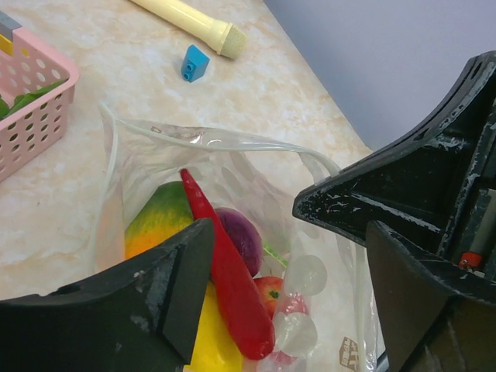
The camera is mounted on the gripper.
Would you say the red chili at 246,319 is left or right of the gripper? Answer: Left
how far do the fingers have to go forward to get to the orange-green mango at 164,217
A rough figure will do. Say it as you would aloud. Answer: Seven centimetres
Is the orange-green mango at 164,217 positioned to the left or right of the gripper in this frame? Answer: Left
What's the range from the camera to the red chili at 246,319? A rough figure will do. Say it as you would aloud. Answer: Twenty-two centimetres
